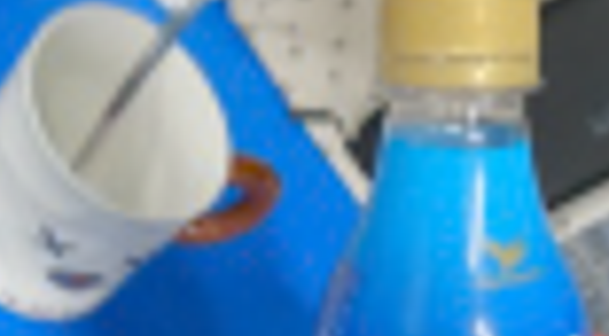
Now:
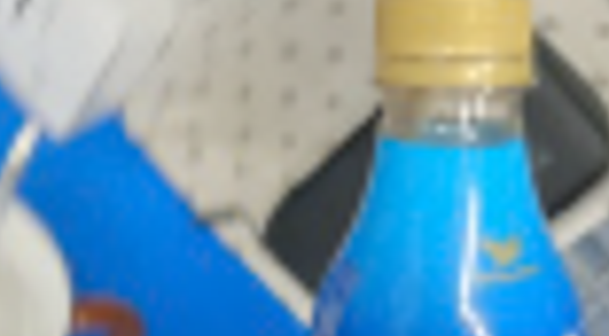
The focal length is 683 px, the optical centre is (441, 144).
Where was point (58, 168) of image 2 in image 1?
hidden
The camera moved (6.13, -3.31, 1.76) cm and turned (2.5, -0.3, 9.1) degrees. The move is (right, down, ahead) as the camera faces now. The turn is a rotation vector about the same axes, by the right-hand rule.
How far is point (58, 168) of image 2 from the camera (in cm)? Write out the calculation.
Match in image 1: hidden, so can't triangulate
Depth by eye ~ 36.0 cm
